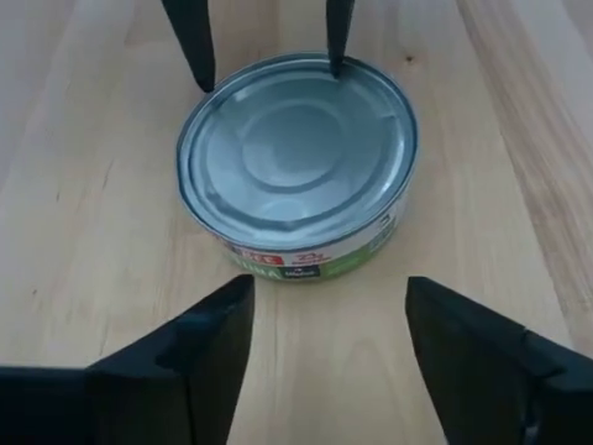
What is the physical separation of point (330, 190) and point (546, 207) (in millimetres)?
83

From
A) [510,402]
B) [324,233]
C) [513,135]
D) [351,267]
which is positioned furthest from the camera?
[513,135]

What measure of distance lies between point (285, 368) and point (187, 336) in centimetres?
7.2

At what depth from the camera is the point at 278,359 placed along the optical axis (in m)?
0.135

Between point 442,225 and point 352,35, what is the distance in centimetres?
11.6

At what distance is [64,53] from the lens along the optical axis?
0.781 ft

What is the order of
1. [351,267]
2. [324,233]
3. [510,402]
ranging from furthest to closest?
[351,267] → [324,233] → [510,402]

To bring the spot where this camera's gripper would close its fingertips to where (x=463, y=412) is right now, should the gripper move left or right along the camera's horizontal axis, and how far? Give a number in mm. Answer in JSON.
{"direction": "right", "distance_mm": 26}

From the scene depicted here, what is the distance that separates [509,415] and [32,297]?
0.172m

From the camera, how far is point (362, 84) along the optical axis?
5.80 inches

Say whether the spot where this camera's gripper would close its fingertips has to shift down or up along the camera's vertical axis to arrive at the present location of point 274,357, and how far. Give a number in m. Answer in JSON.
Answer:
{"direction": "down", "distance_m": 0.026}

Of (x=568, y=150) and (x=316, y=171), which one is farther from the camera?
(x=568, y=150)

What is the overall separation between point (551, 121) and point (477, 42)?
55 mm

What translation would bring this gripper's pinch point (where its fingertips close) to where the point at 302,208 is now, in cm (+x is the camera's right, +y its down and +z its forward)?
(-0.5, -2.5, 1.8)

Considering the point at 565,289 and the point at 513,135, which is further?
the point at 513,135

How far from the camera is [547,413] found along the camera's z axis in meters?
0.058

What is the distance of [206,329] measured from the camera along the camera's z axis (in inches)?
2.88

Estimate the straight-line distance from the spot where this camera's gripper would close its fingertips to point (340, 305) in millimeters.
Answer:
34

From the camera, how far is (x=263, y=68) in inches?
6.15

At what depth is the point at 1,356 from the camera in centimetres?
14.9

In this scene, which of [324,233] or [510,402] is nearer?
[510,402]

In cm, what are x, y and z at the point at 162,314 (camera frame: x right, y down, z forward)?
(-5.1, 3.5, 14.9)

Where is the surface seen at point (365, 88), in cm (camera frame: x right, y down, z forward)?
(2.5, -4.9, 14.6)

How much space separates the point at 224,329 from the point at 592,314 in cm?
11.9

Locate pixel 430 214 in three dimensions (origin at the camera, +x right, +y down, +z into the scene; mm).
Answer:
(50, -3, 153)

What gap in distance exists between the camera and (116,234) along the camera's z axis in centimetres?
16.9

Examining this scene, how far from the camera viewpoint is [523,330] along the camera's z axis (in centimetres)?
7.6
